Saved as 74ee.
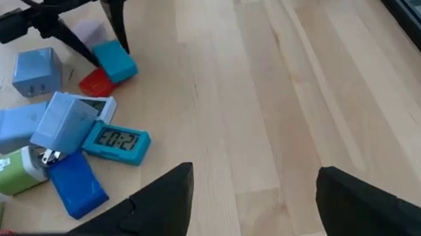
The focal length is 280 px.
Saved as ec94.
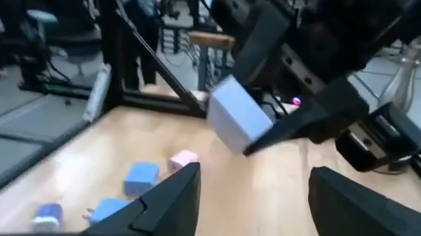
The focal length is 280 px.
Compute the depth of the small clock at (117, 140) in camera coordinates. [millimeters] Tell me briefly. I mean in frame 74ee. 304 mm.
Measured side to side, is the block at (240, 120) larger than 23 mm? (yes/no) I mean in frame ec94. Yes
